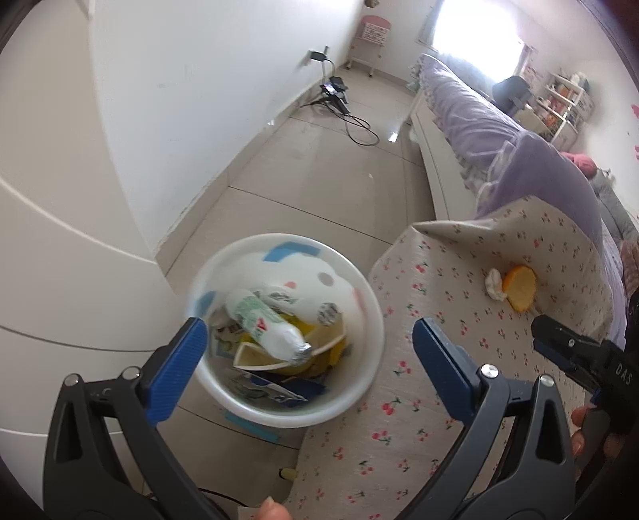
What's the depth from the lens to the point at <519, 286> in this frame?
24.8 cm

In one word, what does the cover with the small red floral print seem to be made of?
Fabric

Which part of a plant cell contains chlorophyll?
The chloroplasts

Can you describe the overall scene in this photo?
This is a bright bedroom with a tiled floor, where black grippers with blue pads reach in from the edges of the view. A round container holding wrappers and other discarded items stands on the floor beside a bed with purple bedding. A window and a shelf can be seen at the far end of the room.

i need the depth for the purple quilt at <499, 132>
40.1 cm

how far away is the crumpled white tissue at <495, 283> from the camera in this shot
25.5 cm

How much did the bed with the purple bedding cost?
The photo can't tell us what the bed cost.

